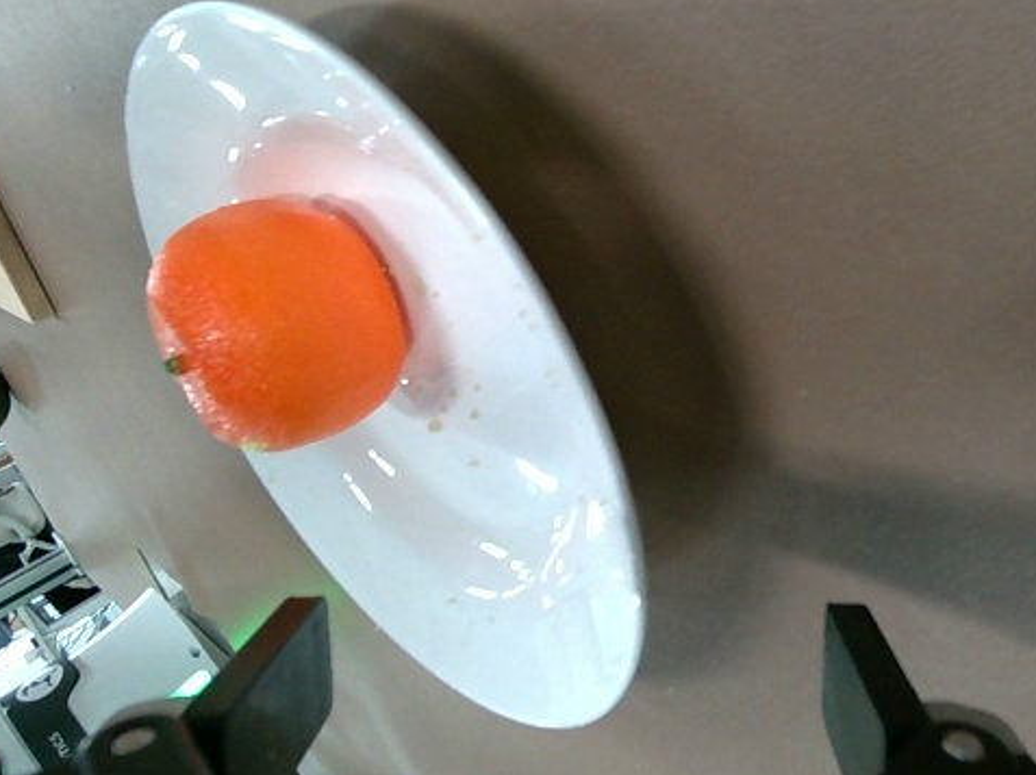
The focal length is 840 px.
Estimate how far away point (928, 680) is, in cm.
17.7
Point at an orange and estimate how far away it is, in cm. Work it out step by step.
Pixel: (281, 324)
Edges: (222, 206), (336, 433)
Apparent size = sqrt((336 - 222)**2 + (433 - 206)**2) = 254 px
Real size ~ 6.7 cm
Distance = focal length * real size / apparent size = 840 * 6.7 / 254 = 22.2 cm
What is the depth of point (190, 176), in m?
0.263
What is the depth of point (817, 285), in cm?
15.2
